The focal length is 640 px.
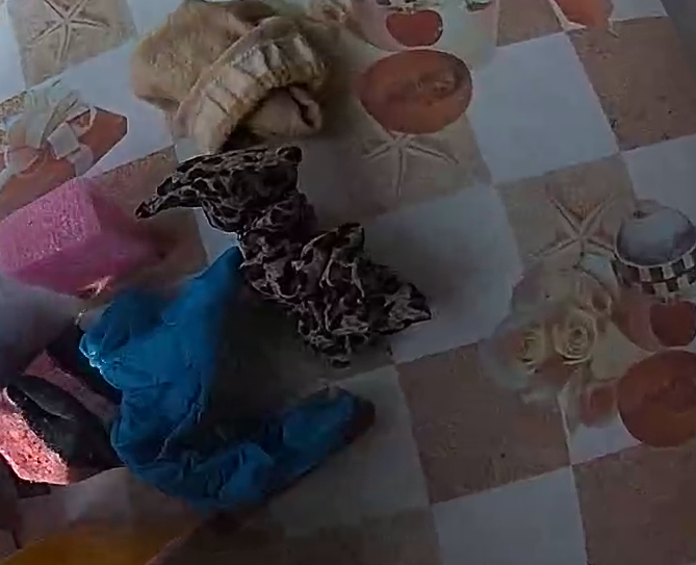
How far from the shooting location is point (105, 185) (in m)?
0.287

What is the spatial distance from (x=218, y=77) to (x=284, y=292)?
0.096 meters

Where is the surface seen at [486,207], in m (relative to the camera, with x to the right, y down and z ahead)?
(0.062, -0.034, 0.279)

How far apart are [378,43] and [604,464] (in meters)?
0.213

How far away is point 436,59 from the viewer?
11.33 inches

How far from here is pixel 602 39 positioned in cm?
28.5

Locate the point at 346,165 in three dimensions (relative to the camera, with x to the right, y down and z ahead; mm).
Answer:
(1, -52, 284)

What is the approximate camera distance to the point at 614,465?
0.262 m

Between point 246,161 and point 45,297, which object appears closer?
point 246,161

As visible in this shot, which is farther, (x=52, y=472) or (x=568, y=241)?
(x=568, y=241)

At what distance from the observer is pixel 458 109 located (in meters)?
0.285

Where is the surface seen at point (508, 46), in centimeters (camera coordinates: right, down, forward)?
(8.0, -11.2, 28.7)

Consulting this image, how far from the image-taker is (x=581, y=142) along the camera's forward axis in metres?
0.280

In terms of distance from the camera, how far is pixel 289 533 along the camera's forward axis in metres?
0.266

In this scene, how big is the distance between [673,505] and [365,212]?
19.3 centimetres

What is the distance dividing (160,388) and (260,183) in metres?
0.082

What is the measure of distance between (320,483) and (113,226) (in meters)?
0.138

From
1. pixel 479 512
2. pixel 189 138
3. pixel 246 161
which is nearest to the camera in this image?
pixel 246 161

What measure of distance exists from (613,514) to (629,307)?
0.090m

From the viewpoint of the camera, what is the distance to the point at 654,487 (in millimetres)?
259

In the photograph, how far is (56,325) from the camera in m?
0.270

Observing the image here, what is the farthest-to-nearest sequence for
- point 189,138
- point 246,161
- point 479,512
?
point 189,138
point 479,512
point 246,161

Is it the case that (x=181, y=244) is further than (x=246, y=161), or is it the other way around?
(x=181, y=244)
